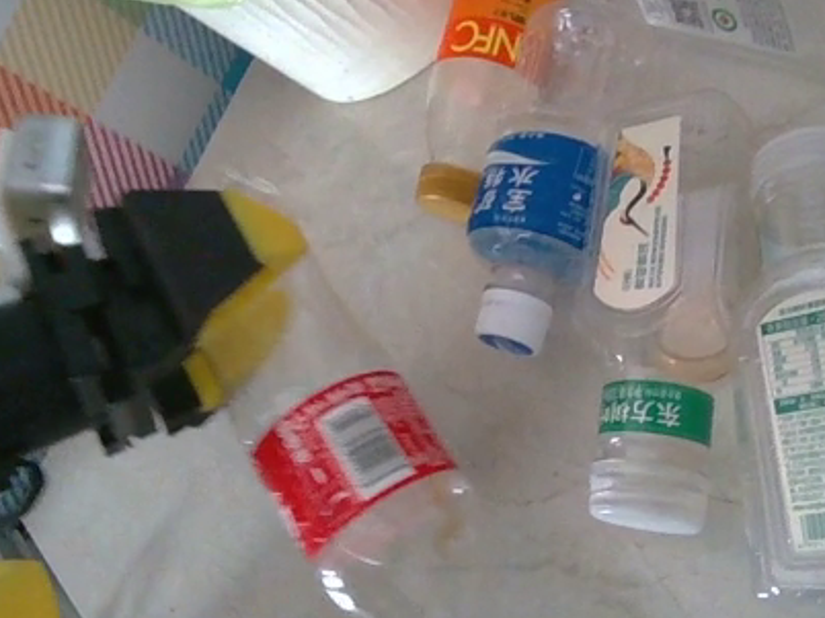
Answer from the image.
Split the photo with one vertical cut so the orange-labelled bottle at (501, 3) and the green-banded bottle at (651, 415) land in different parts: is the green-banded bottle at (651, 415) in the right or left part? right
If the orange-labelled bottle at (501, 3) were moved halfway toward the green-banded bottle at (651, 415), would it then be right of the green-banded bottle at (651, 415) in the camera's view? no
Which of the orange-labelled bottle at (501, 3) or the green-banded bottle at (651, 415) could the wrist camera touch with a longer straight move? the orange-labelled bottle
Cropping away the upper part of the picture bit by bit, which of the blue-labelled bottle at (530, 210) or the red-labelled bottle at (354, 450) is the last to remain? the red-labelled bottle
With the photo rotated by one half turn, is the blue-labelled bottle at (530, 210) to the left or right of the red-labelled bottle at (354, 450)? left
